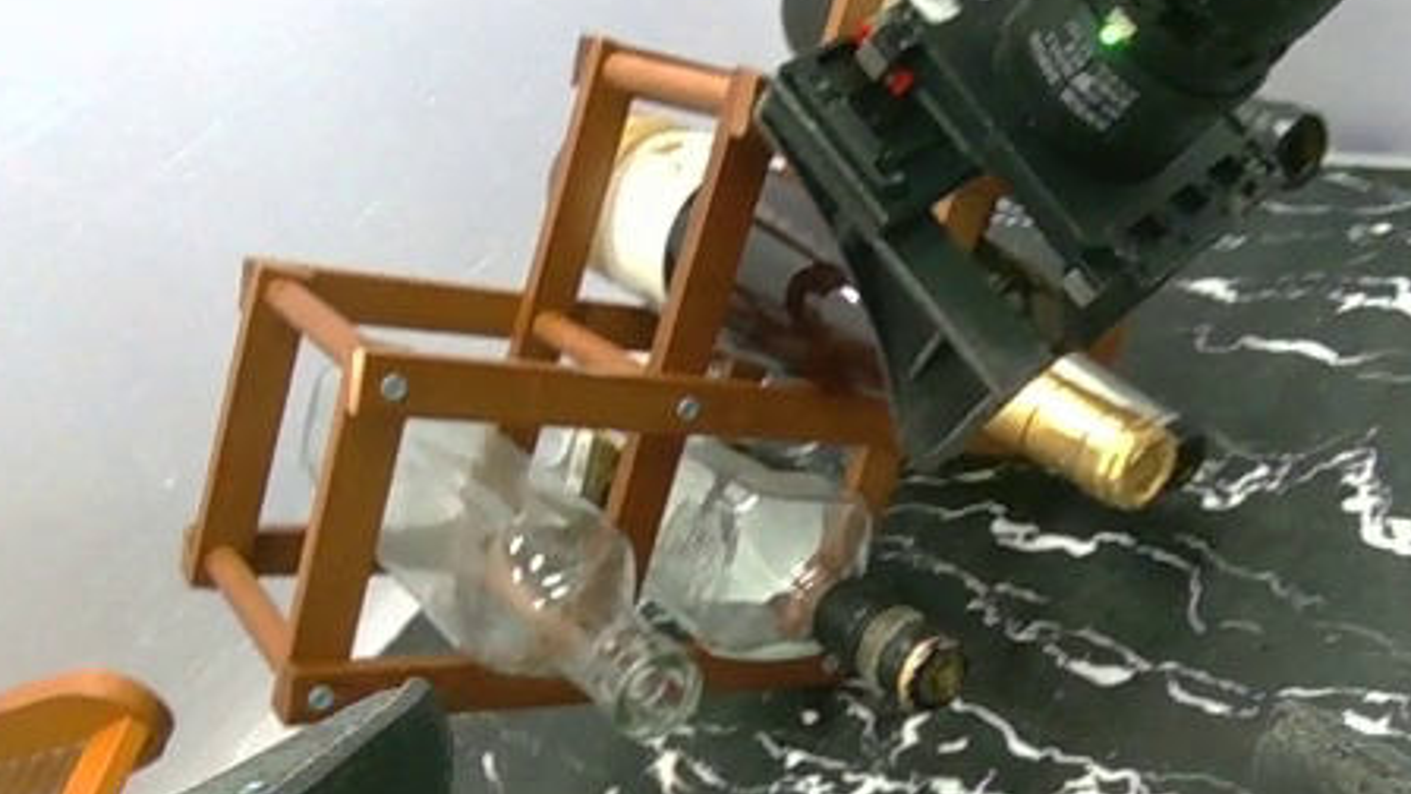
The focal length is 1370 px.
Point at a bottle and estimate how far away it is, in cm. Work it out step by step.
Location: (502, 552)
Edge pixels: (476, 659), (596, 509)
Size in the image = √((596 - 476)² + (659 - 509)²) = 192 px
True size ≈ 6.3 cm
Distance = focal length × true size / size in the image = 1370 × 6.3 / 192 = 45.0 cm
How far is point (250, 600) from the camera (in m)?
0.478
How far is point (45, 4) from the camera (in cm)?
55.9
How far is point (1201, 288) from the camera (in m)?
0.677
